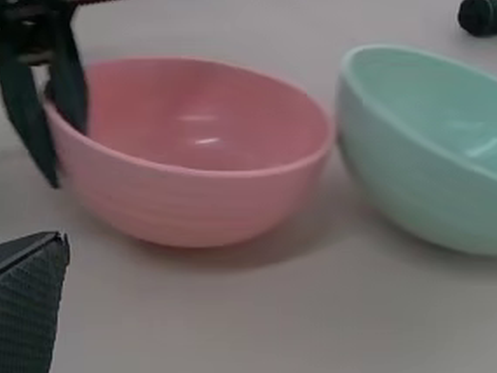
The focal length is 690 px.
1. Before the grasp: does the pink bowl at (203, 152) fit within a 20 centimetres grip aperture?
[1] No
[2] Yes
[2] Yes
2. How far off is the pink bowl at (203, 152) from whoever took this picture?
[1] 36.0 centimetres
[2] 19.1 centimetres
[1] 36.0 centimetres
